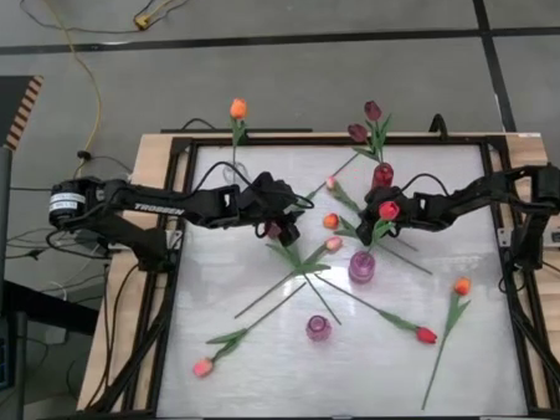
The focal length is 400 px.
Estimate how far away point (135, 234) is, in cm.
84.7
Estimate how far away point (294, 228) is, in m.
0.908
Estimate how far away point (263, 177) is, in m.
0.951
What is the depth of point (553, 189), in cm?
68.2
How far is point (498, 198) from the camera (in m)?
0.734
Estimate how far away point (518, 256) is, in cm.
92.3
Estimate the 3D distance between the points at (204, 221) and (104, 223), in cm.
18.2
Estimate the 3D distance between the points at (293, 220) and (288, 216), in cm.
1.5
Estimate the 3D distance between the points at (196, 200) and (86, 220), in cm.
19.0
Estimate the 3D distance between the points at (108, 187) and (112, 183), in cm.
0.9
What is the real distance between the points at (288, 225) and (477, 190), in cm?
41.4
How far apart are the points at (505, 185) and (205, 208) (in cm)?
57.7
